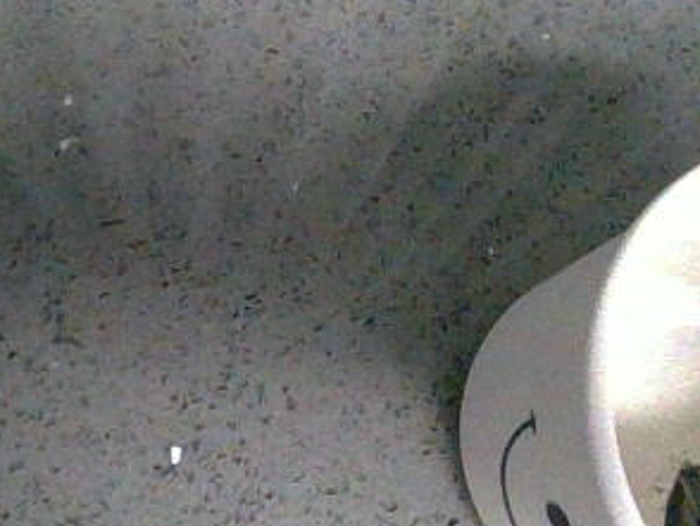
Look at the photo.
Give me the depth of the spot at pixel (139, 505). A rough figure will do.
8 inches

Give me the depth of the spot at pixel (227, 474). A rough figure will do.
9 inches

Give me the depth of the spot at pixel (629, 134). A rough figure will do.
10 inches

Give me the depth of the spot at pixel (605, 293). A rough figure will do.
6 inches

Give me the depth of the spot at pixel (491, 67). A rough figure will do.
10 inches

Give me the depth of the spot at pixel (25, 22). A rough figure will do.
9 inches

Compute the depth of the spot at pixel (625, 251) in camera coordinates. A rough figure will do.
6 inches

